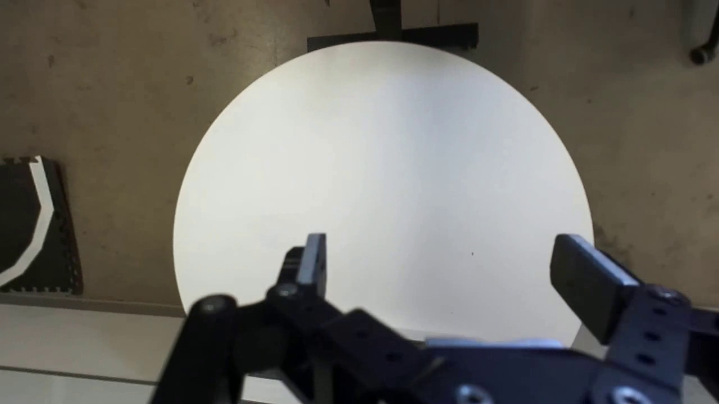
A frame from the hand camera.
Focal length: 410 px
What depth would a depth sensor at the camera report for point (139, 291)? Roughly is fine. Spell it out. one hundred seventy-six centimetres
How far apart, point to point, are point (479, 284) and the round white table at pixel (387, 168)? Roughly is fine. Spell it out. thirty-one centimetres
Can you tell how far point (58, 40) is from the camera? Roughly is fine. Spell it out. one hundred sixty-five centimetres
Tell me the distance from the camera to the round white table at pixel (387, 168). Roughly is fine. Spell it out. eighty-five centimetres
